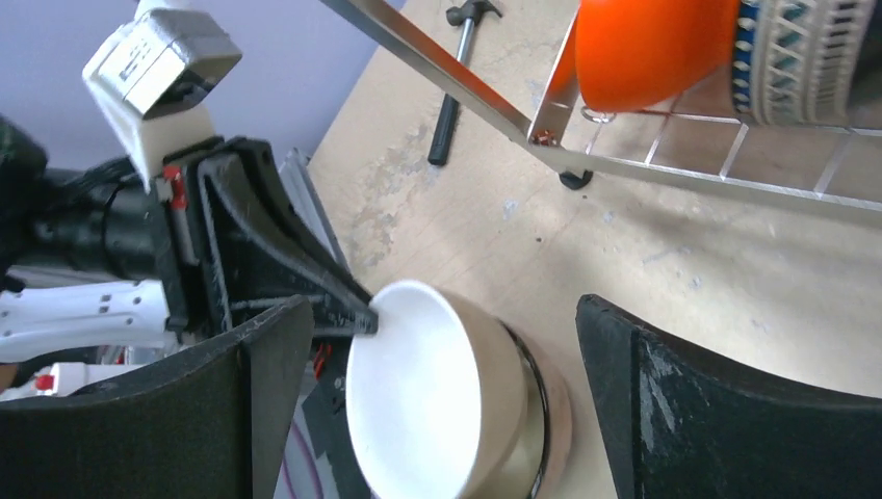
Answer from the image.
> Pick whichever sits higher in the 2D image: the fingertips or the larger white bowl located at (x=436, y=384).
the fingertips
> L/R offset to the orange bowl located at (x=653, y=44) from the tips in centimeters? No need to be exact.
8 centimetres to the right
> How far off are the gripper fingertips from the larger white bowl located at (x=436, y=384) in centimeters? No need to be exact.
approx. 14 centimetres
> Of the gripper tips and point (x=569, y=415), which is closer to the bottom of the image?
point (x=569, y=415)
